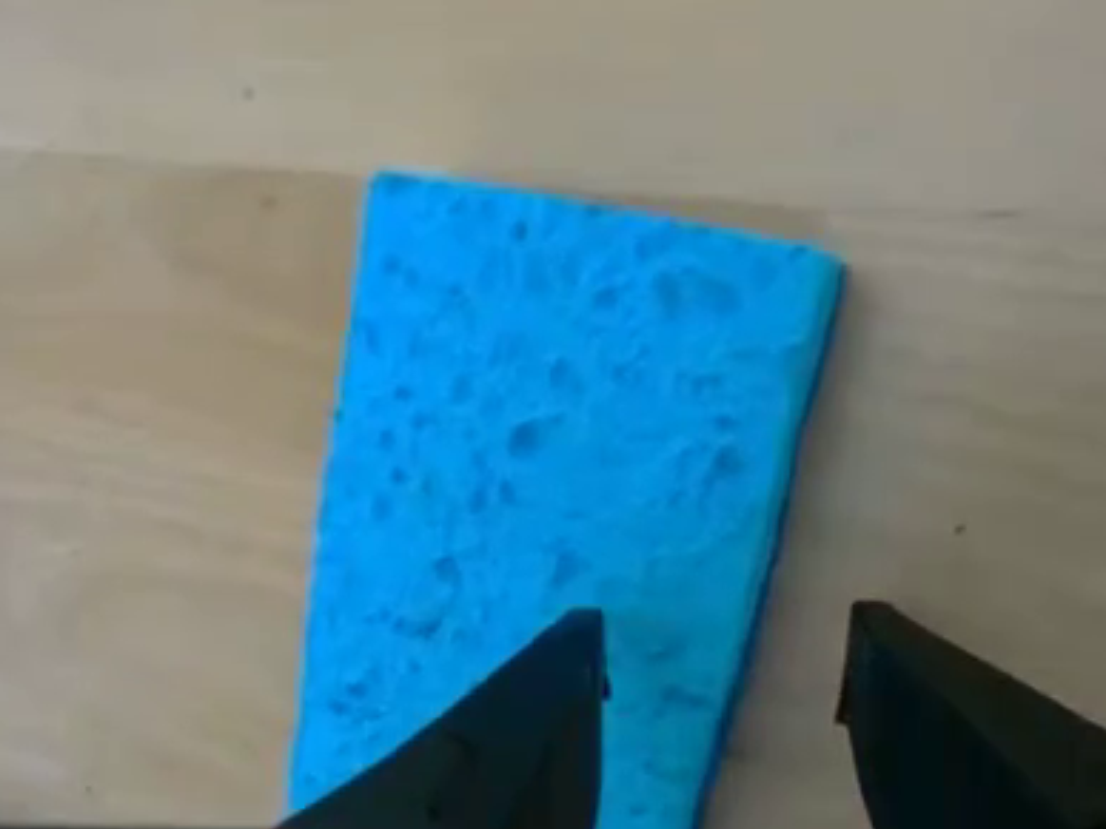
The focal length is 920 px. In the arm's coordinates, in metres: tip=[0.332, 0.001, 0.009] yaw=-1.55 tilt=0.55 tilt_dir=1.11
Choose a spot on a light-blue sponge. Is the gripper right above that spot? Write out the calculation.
Light-blue sponge: at (588, 340)
Going straight down, the gripper lands at: (730, 633)
Offset right in the image ≈ -0.019 m
Offset up in the image ≈ 0.035 m
Image right, in the arm's axes = (cos(yaw), sin(yaw)) = (cos(-1.55), sin(-1.55)) = (0.021, -1.000)
Image up, in the arm's axes = (-sin(yaw), cos(yaw)) = (1.000, 0.021)
Move = offset right · image right + offset up · image up = -0.019 · (0.021, -1.000) + 0.035 · (1.000, 0.021) = (0.035, 0.020) m
New position = tip + move = (0.332, 0.001) + (0.035, 0.020) = (0.367, 0.021) m
Distance to move = √(0.035² + 0.020²) = 0.040 m
Lined up (within 0.02 m)? 0.040 ≥ 0.02, so no
